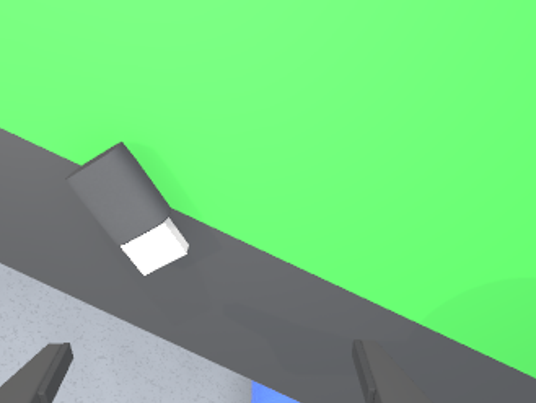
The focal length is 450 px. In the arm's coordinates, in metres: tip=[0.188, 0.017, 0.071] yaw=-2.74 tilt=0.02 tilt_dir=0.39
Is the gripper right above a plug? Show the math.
Plug: pixel (129, 208)
Spot straight below the gripper: (223, 265)
Gap right in the image ≈ -0.025 m
Gap up in the image ≈ 0.027 m
Image right, in the arm's axes = (cos(yaw), sin(yaw)) = (cos(-2.74), sin(-2.74)) = (-0.920, -0.391)
Image up, in the arm's axes = (-sin(yaw), cos(yaw)) = (0.391, -0.920)
Move = gap right * image right + gap up * image up = -0.025 * (-0.920, -0.391) + 0.027 * (0.391, -0.920) = (0.034, -0.015) m
Target = tip + move = (0.188, 0.017) + (0.034, -0.015) = (0.222, 0.002) m
Length of the move = sqrt(0.034^2 + (-0.015)^2) = 0.037 m
Lined up (within 0.02 m)? 0.037 >= 0.02, so no
